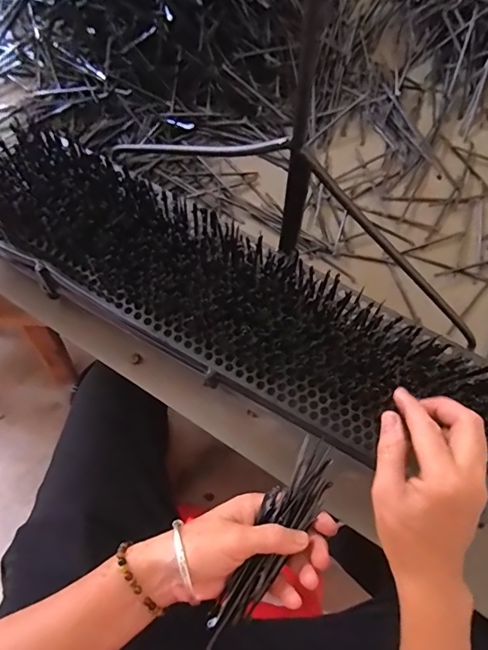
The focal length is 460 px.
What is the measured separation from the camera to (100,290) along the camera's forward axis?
492 millimetres

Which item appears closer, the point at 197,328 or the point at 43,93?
the point at 197,328

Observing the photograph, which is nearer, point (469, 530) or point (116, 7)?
point (469, 530)

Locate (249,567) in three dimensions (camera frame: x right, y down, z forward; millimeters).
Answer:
(5, 195, 346)

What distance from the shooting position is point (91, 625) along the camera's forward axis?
0.32 m

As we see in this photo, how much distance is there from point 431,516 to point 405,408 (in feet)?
0.27

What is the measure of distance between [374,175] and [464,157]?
120 mm

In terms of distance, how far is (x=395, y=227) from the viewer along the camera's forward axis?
57.4 centimetres

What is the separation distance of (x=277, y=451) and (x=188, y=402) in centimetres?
11.6

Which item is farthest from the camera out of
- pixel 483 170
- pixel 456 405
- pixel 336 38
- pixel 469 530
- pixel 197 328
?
pixel 336 38

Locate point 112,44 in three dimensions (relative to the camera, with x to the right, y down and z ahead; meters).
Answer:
(-0.160, -0.338, 0.621)

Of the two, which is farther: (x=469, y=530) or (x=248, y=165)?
(x=248, y=165)

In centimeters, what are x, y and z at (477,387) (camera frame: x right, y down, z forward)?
(22.1, 6.1, 42.3)

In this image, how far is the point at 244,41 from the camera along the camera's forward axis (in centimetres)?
62.9

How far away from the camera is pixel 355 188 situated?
1.958 ft

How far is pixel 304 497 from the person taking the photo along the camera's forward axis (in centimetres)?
36.1

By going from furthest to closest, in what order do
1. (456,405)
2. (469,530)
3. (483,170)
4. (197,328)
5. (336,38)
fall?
(336,38) > (483,170) > (197,328) > (456,405) > (469,530)

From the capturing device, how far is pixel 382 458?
1.064 feet

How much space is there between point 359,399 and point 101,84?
50.6 centimetres

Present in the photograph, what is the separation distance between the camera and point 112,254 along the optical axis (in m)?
0.45

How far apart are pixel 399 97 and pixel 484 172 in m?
0.15

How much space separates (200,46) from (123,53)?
95mm

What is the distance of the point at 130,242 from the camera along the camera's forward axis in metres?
0.45
